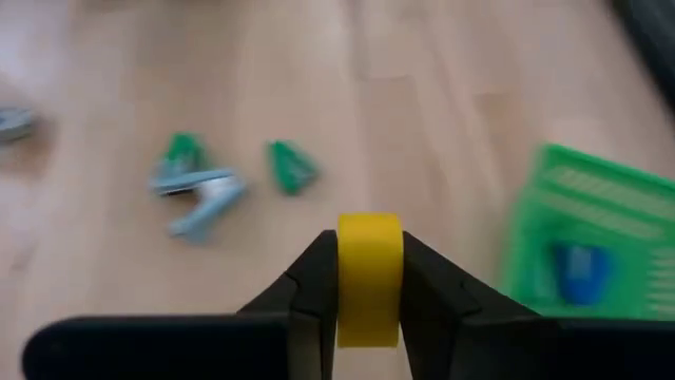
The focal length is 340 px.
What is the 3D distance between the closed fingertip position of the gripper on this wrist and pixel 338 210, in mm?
130

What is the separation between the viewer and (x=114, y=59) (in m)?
0.292

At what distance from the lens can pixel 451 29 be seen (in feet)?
0.984

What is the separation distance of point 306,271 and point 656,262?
25.2cm

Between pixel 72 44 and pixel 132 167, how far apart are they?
0.146 meters

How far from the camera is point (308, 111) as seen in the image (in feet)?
0.885

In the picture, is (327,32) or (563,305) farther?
(327,32)

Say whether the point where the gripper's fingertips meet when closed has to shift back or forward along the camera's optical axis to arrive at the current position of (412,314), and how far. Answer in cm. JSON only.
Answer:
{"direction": "back", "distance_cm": 2.7}

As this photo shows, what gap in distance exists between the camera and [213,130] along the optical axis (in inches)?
10.41

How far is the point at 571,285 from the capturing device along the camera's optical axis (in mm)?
202

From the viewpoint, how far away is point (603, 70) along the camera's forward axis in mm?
281

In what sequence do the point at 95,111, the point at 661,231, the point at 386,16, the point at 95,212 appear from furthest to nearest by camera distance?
the point at 386,16
the point at 95,111
the point at 95,212
the point at 661,231

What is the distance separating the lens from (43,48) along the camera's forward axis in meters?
0.299

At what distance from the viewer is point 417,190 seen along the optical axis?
0.244m

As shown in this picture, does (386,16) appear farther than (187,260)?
Yes

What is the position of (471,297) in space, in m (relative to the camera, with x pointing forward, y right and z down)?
(0.065, 0.026, 0.020)

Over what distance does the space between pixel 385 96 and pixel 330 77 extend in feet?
0.158

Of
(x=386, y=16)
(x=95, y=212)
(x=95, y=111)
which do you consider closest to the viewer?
(x=95, y=212)

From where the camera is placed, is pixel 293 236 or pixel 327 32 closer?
pixel 293 236

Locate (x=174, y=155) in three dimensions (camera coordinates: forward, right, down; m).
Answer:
(0.239, -0.113, -0.024)

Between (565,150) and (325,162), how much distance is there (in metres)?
0.150

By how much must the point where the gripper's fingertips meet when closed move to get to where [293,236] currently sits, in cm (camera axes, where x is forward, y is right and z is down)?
(12.3, -3.9, 1.3)

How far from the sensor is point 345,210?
0.238 meters

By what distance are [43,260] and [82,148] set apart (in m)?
0.085

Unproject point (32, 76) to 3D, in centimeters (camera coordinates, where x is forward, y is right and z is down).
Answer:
(28.7, -25.7, -9.6)

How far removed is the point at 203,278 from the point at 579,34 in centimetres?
36.3

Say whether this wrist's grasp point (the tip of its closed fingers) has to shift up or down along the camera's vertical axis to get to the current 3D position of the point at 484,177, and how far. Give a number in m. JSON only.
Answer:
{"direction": "up", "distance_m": 0.027}
